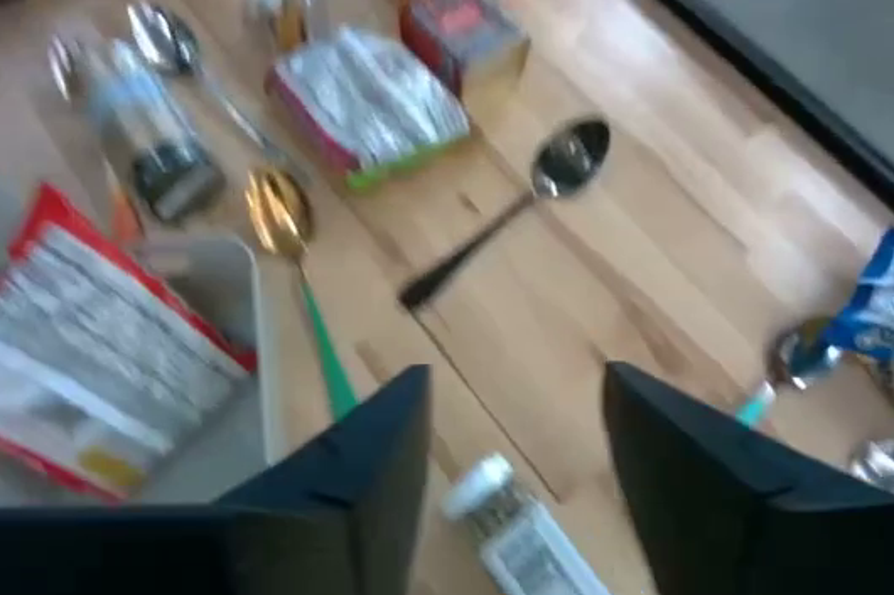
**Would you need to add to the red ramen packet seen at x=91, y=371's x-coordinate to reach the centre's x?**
Yes.

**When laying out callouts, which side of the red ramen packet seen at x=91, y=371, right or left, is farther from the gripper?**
Left.

